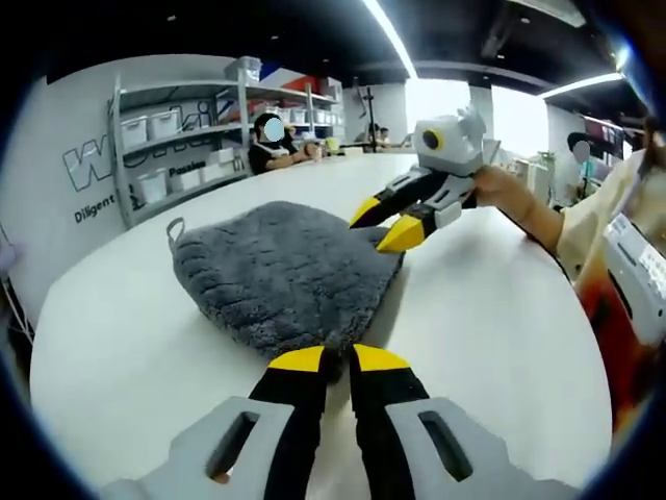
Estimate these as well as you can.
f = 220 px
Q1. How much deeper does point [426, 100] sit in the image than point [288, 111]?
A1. 1.64 m

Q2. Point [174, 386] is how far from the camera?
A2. 0.11 m

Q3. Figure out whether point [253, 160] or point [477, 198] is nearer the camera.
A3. point [477, 198]

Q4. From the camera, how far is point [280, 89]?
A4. 2.54 m

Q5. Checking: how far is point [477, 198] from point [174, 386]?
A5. 0.37 m

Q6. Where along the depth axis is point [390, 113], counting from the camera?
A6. 5.14 m

